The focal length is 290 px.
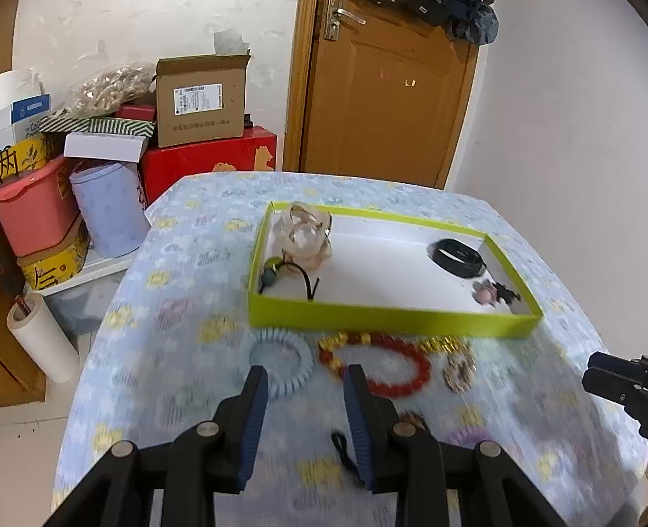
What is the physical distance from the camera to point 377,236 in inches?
13.43

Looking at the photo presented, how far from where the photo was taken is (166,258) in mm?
264

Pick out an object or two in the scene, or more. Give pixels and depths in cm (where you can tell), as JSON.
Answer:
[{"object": "lime-green tray", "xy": [384, 311], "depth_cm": 20.6}, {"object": "pink tub", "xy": [36, 208]}, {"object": "paper roll", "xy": [42, 339]}, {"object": "pale blue coil ring", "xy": [282, 360]}, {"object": "red bead bracelet", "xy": [384, 360]}, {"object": "brown door", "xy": [384, 81], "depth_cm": 95.8}]

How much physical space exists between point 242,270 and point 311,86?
86.7cm

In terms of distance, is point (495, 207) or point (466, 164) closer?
point (495, 207)

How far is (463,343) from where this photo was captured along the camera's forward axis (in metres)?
0.227

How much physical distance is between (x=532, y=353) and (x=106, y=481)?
0.326 metres

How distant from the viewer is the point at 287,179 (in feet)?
1.500

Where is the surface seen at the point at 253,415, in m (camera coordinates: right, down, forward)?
(-0.022, 0.048, 0.083)

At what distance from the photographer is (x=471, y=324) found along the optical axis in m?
0.221

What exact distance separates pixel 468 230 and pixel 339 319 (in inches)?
9.30

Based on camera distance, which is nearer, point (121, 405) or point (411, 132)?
point (121, 405)

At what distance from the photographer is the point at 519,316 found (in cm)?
22.1

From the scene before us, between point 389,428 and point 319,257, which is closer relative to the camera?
point 389,428

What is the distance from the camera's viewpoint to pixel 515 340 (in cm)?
24.0

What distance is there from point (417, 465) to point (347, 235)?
0.949 feet

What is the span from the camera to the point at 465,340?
0.752 feet

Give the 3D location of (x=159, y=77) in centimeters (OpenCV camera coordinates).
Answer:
(-39.5, -48.4, 53.7)
